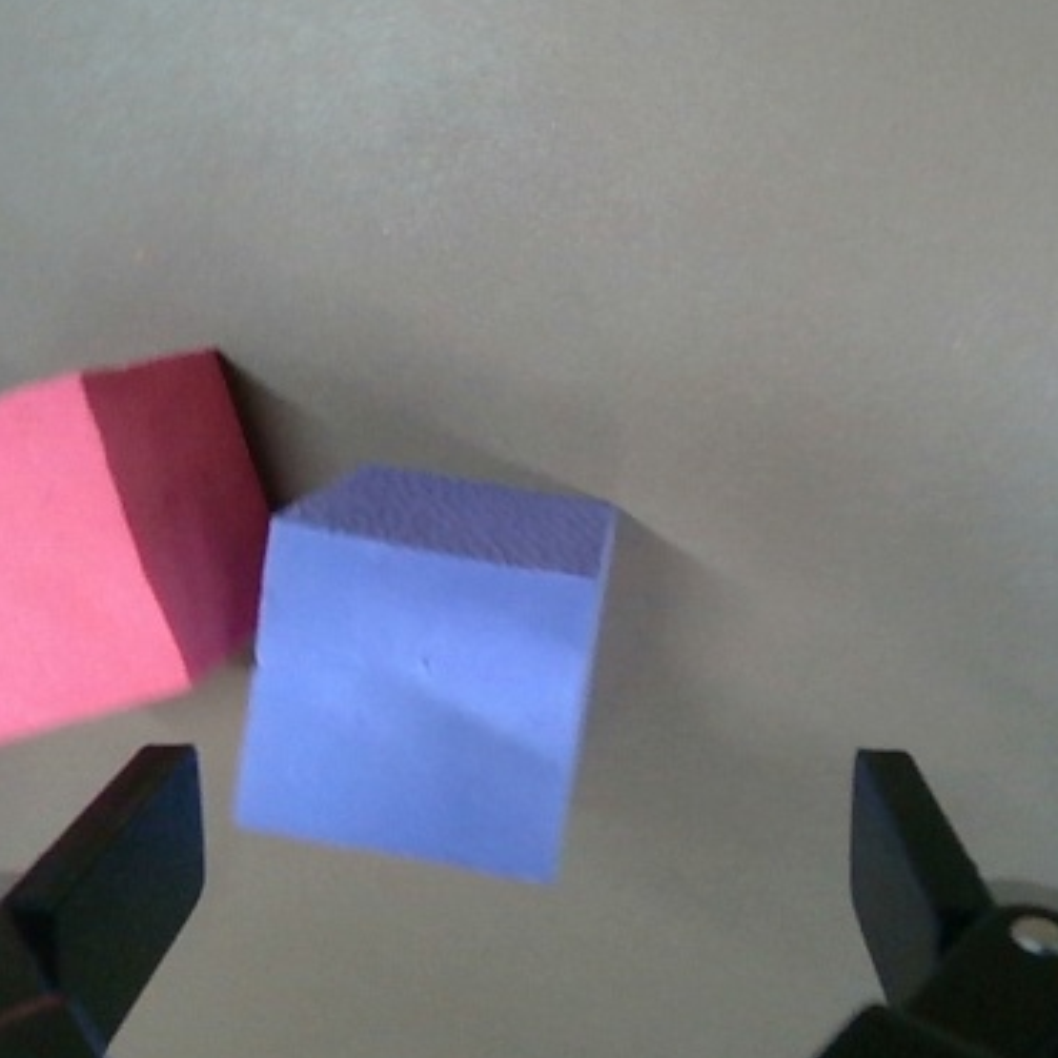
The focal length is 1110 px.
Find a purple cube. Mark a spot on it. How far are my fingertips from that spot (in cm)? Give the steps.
Where the fingertips would meet: at (525, 811), depth ≈ 16.4 cm
Purple cube: at (424, 670), depth ≈ 19.9 cm
Forward = object depth - fingertip depth = 19.9 - 16.4 = 3.5 cm
Right of the fingertips ≈ -2.0 cm
Down from the fingertips ≈ -1.2 cm
Straight-line distance = √(forward² + right² + down²) = √(3.5² + (-2.0)² + (-1.2)²) = 4.2 cm
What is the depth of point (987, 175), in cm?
23.8
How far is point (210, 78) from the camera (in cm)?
24.7
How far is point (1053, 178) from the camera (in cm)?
23.7
